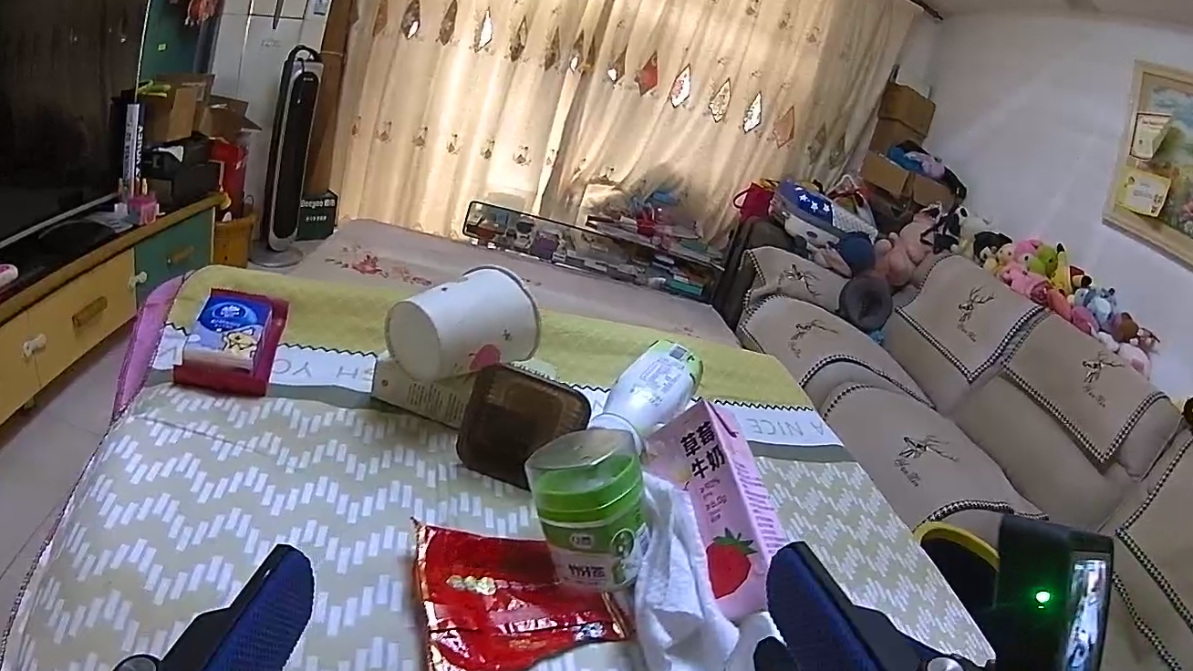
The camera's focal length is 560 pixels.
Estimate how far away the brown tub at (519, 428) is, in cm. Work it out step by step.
Actual size ≈ 7.1 cm
Opposite edges: (501, 481), (540, 375)
Apparent size = √((540 - 501)² + (481 - 375)²) = 113 px
Distance = focal length × actual size / apparent size = 560 × 7.1 / 113 = 35.2 cm
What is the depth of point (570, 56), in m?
2.495
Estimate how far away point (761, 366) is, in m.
0.589
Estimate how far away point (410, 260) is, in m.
2.202
